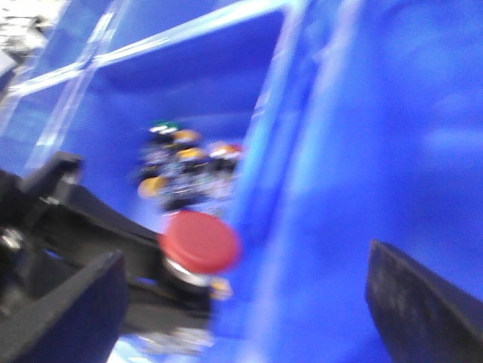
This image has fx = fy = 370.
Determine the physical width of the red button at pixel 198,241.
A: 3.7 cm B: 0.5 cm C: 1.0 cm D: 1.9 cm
A
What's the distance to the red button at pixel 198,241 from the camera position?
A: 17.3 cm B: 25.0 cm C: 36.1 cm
A
